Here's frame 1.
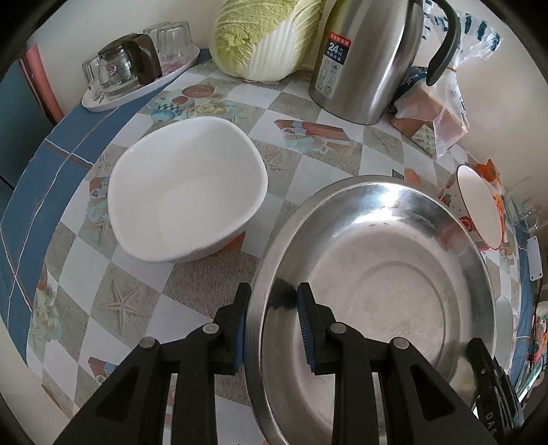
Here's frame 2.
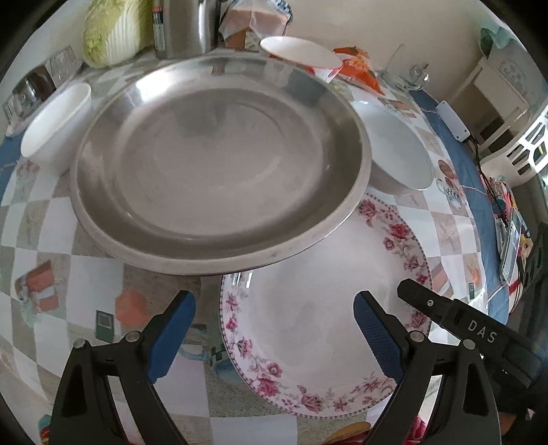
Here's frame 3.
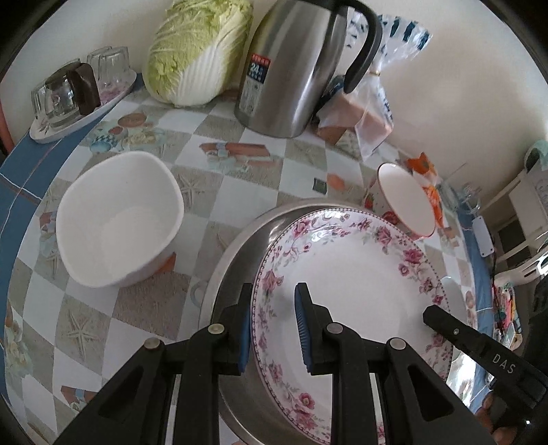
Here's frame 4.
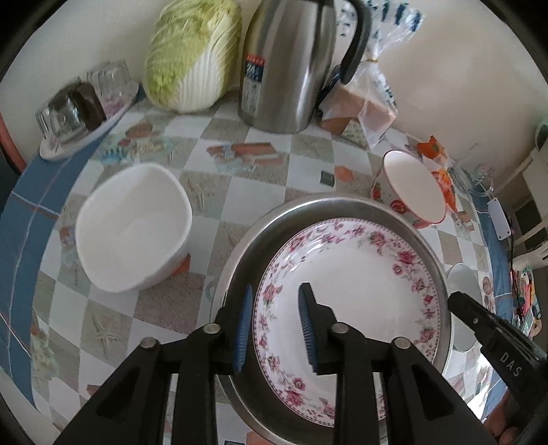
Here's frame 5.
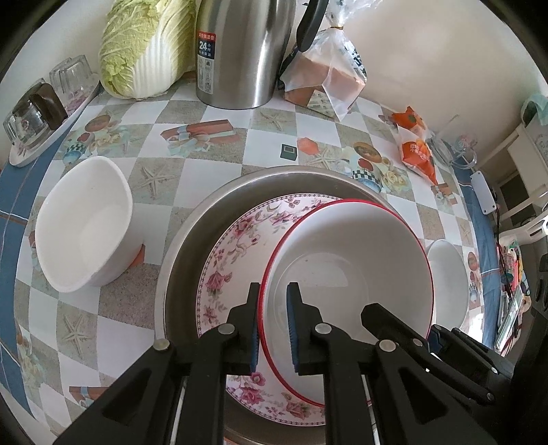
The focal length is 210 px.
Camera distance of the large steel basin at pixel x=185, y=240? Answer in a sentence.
In this image, the depth of the large steel basin at pixel x=185, y=240 is roughly 13.3 cm.
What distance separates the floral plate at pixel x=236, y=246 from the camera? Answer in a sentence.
The floral plate at pixel x=236, y=246 is at a depth of 15.3 cm.
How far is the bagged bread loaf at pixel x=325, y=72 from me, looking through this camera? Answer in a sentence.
From the viewpoint of this photo, the bagged bread loaf at pixel x=325, y=72 is 21.2 cm away.
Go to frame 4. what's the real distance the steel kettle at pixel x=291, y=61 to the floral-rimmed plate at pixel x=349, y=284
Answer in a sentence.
The segment joining the steel kettle at pixel x=291, y=61 and the floral-rimmed plate at pixel x=349, y=284 has a length of 27.2 cm.
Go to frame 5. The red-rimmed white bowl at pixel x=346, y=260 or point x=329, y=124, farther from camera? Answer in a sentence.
Depth comparison of the red-rimmed white bowl at pixel x=346, y=260 and point x=329, y=124: the farther is point x=329, y=124.
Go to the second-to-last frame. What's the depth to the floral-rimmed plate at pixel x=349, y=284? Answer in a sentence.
Measured from the camera, the floral-rimmed plate at pixel x=349, y=284 is 18.5 cm away.
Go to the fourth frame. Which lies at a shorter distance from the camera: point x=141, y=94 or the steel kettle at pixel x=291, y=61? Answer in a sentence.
Out of point x=141, y=94 and the steel kettle at pixel x=291, y=61, closest to the camera is the steel kettle at pixel x=291, y=61.
